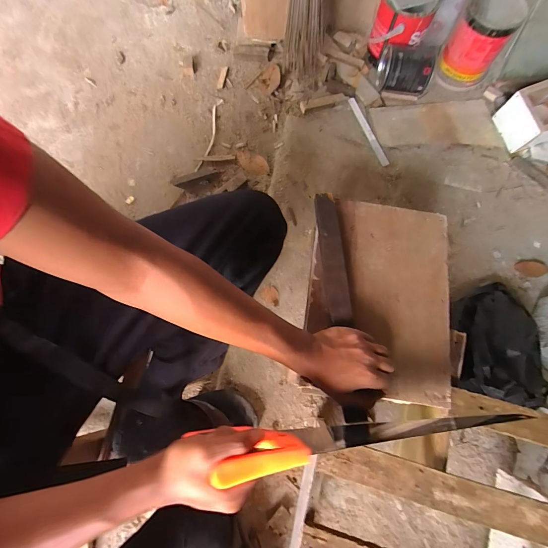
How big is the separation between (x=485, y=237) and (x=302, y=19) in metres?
0.769

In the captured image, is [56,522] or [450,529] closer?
[56,522]

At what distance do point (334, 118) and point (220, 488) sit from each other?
2.898ft

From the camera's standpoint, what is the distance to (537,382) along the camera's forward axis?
58.5cm

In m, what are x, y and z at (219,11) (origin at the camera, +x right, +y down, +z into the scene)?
(-0.189, -0.911, 1.030)

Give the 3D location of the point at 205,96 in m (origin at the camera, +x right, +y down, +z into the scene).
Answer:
(-0.212, -0.547, 0.914)

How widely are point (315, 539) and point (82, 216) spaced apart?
504mm

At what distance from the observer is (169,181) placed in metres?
0.819

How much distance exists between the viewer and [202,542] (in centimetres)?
46.9

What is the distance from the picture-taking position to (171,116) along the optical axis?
879mm

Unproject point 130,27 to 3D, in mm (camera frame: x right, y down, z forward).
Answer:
(-487, -840, 1009)

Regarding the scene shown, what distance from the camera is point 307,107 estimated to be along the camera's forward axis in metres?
0.834

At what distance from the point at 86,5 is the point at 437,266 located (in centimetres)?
141.0

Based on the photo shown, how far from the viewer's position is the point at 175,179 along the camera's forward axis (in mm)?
782

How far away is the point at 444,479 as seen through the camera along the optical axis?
426mm

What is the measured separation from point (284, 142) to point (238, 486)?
0.796 meters

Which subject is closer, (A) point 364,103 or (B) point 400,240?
(B) point 400,240

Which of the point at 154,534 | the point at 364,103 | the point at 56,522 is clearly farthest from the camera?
the point at 364,103

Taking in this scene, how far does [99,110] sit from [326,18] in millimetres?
718

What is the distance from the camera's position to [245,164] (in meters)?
0.830

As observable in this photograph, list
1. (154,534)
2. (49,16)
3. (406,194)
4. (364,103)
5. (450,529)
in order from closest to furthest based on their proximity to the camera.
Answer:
(154,534)
(450,529)
(406,194)
(364,103)
(49,16)

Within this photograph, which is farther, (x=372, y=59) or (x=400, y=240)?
(x=372, y=59)

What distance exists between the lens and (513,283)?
720 mm
